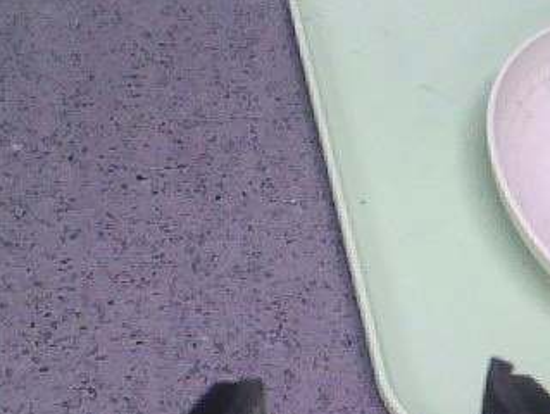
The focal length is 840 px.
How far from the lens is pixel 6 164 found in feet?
1.122

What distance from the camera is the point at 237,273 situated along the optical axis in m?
0.323

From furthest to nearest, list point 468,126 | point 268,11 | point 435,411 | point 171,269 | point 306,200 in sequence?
point 268,11, point 468,126, point 306,200, point 171,269, point 435,411

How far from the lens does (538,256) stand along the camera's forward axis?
1.016 feet

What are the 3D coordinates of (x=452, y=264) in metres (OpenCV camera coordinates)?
(0.071, 0.023, 0.334)

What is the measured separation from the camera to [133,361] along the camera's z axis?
298 mm

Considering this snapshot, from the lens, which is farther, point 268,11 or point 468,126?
point 268,11

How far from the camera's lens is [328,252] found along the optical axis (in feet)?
1.093

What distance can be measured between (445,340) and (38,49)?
21.3 cm

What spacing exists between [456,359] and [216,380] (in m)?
0.088

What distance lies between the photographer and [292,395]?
0.295m

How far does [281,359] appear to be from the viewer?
303 mm

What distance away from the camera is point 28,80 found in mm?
370

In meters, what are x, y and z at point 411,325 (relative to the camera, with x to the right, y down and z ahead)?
(0.051, 0.045, 0.315)

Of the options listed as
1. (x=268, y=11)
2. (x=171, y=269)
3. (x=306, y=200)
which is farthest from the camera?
(x=268, y=11)

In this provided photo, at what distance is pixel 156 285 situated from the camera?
316 millimetres

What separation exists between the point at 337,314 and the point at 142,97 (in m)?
0.130

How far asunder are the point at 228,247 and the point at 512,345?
11.6 centimetres

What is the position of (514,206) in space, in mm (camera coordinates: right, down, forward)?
(91, 0, 316)

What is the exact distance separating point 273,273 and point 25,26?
0.162 meters

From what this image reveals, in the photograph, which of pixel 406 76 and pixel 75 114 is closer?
pixel 75 114

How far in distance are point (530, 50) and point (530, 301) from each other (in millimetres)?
121
